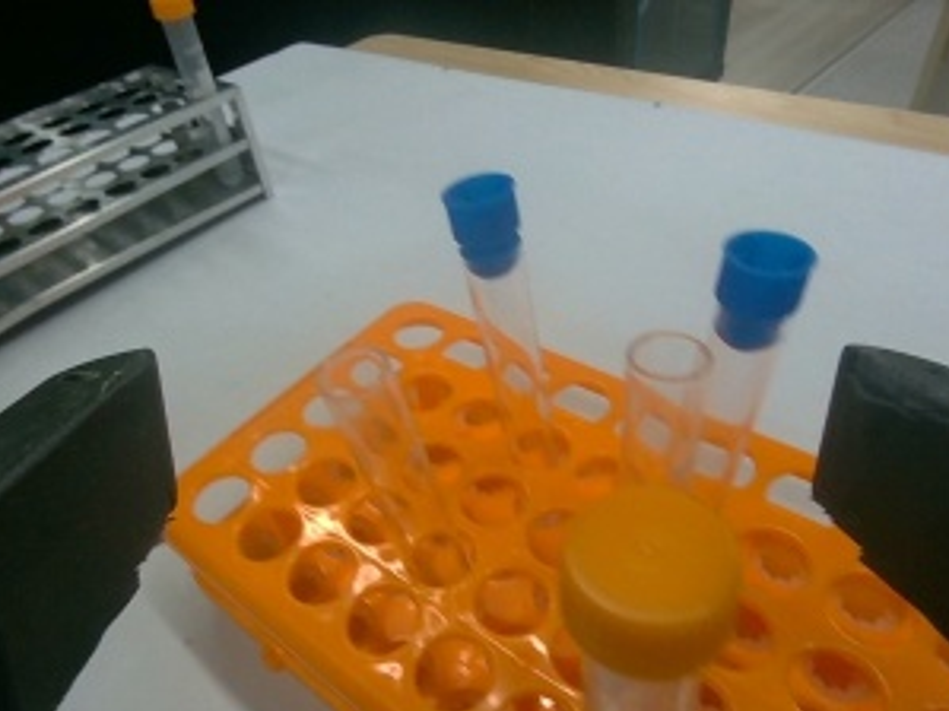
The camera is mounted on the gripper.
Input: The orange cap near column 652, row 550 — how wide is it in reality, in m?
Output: 0.019 m
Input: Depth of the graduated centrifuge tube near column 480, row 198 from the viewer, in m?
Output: 0.152 m
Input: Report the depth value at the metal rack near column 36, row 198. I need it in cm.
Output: 37.9 cm
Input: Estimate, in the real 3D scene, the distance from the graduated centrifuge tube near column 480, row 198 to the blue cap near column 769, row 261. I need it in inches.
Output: 2.4 in
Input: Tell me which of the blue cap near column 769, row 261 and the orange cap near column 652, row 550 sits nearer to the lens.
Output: the orange cap
